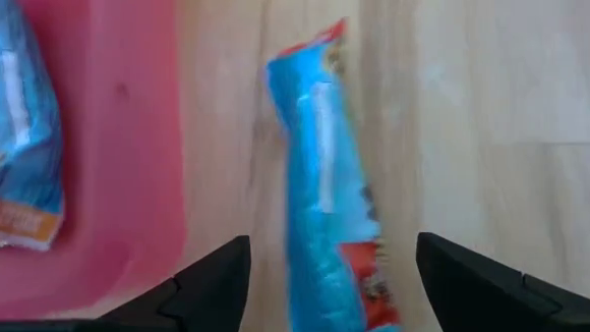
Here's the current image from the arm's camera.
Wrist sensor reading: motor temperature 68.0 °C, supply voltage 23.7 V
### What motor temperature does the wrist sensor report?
68.0 °C

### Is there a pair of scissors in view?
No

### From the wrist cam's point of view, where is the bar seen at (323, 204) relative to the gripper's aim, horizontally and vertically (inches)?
0.1 inches left, then 0.6 inches up.

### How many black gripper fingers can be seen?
Two

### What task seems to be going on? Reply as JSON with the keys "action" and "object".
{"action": "pick up", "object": "blue wrapped packet"}

